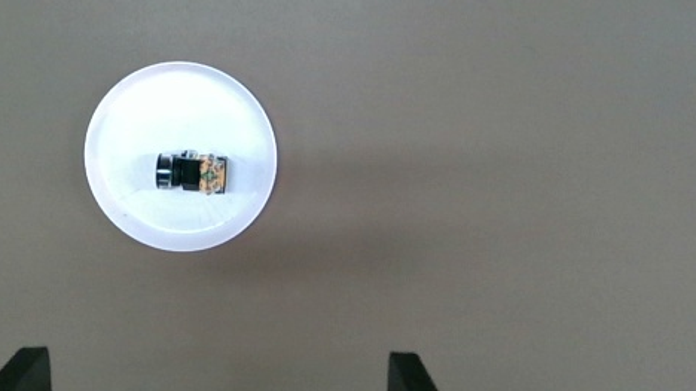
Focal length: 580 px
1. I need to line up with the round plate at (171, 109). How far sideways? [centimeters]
7.4cm left.
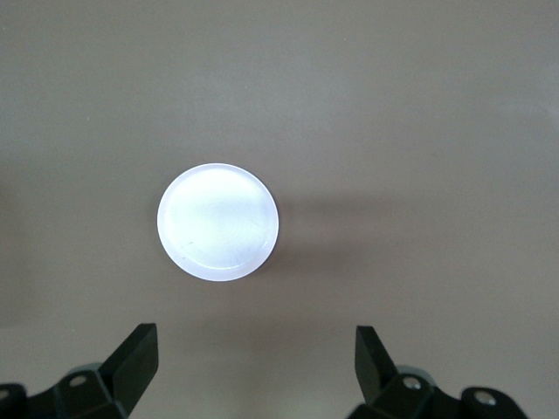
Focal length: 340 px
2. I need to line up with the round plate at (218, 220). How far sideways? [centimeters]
8.4cm left.
